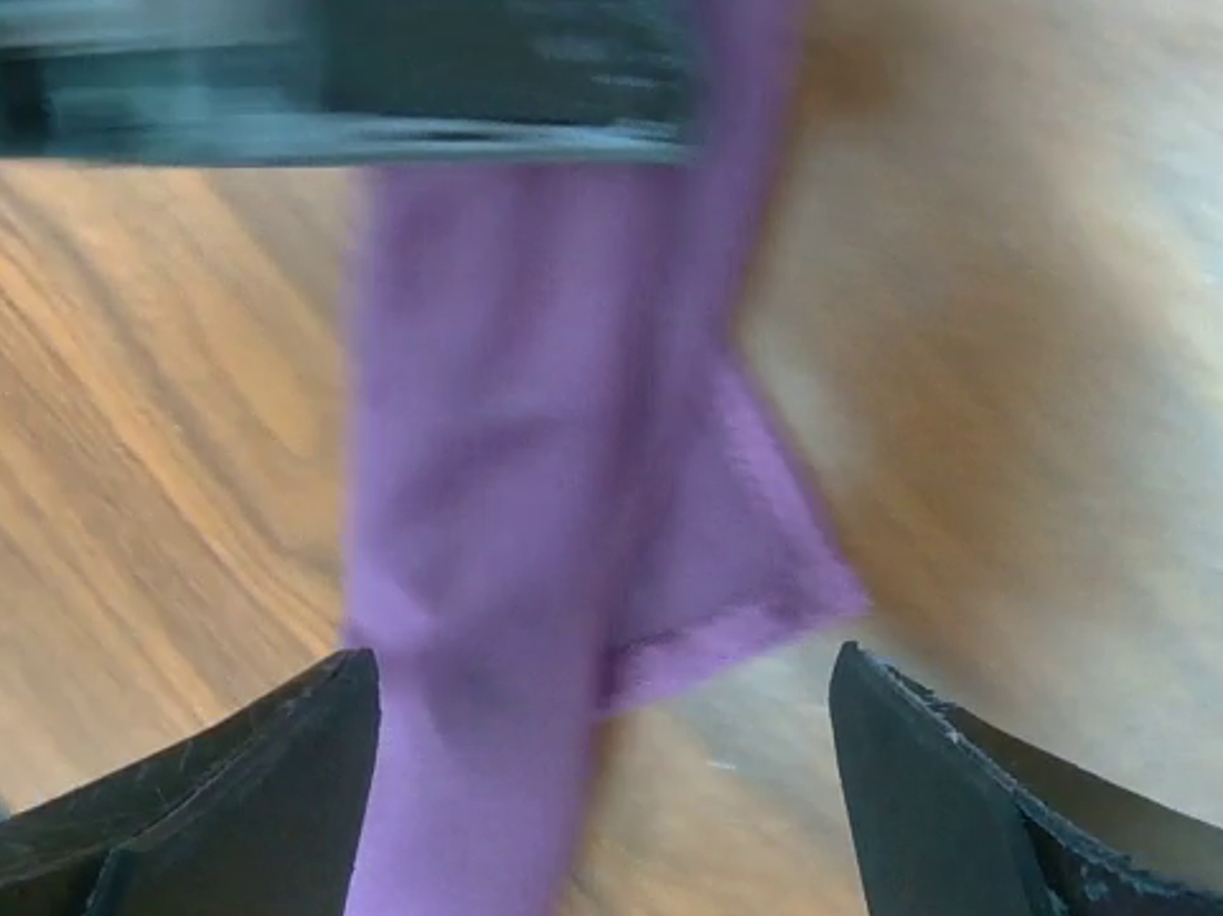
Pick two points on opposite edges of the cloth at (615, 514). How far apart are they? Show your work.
Actual span ≈ 8.5 cm
Opposite edges: (355, 500), (819, 525)
Span in pixels = √((819 - 355)² + (525 - 500)²) = 465 px
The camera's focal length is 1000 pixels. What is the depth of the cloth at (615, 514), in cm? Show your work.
Depth = focal length × actual span / span in pixels = 1000 × 8.5 / 465 = 18.3 cm
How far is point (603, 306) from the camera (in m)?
0.159
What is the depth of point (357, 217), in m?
0.178
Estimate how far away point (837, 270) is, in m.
0.152
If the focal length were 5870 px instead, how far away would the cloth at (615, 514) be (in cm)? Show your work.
Depth = focal length × actual span / span in pixels = 5870 × 8.5 / 465 = 107.3 cm
